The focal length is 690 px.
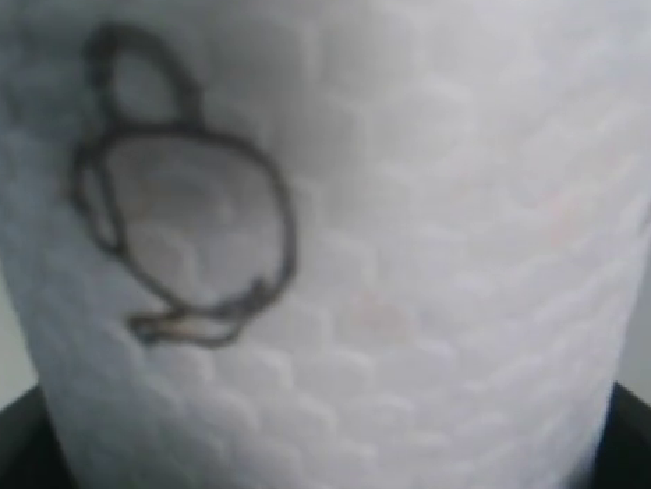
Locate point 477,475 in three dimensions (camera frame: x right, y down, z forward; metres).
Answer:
(0.015, 0.022, 0.067)

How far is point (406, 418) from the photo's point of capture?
0.06m

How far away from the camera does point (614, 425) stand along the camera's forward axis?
8.1 centimetres

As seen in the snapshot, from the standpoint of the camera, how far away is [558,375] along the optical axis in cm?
6.5

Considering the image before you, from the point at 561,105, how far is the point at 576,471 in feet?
0.15

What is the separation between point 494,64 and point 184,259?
1.08 inches

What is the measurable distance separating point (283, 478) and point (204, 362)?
14 mm

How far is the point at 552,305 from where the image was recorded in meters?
0.06

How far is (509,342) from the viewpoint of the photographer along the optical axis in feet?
0.20

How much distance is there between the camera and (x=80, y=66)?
48 millimetres

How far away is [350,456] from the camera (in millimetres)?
62

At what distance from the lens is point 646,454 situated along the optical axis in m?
0.07

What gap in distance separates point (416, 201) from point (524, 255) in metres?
0.01

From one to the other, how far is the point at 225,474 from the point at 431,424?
0.064ft

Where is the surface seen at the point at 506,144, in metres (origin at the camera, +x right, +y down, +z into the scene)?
(0.013, -0.007, 0.050)

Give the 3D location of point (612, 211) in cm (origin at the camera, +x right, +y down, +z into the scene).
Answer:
(2.4, -0.3, 5.8)

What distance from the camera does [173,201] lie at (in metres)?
0.05

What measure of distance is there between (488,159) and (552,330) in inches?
0.77
